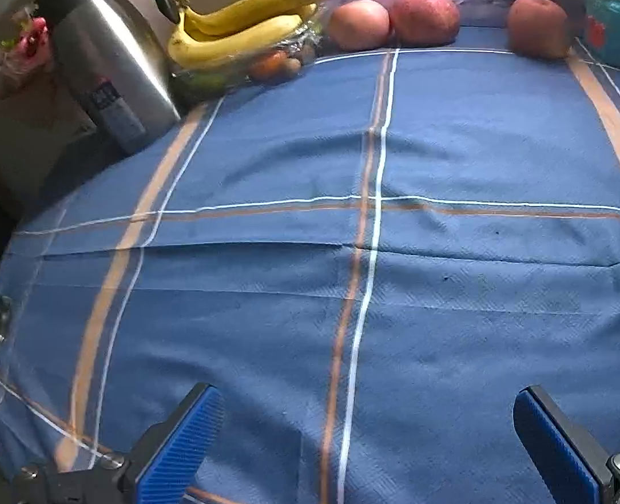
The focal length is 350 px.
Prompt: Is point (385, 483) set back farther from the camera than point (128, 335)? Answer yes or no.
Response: no

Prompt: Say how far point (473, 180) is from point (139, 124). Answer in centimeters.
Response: 37.1

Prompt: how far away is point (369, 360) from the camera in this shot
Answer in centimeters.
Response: 17.6

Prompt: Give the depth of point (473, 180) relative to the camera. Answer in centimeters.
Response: 21.5

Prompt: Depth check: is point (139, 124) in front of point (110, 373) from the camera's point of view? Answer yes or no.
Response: no

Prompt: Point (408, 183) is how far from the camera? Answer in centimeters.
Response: 23.0

